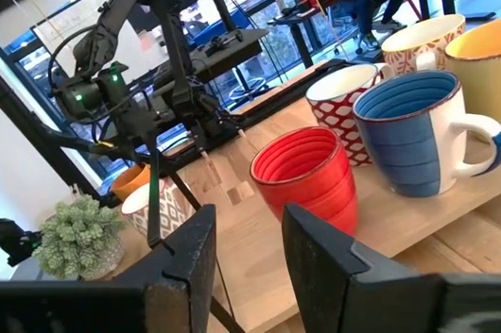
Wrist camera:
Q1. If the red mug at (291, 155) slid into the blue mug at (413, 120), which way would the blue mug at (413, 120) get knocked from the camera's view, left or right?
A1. right

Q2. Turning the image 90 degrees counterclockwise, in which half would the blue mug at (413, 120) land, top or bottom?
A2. top

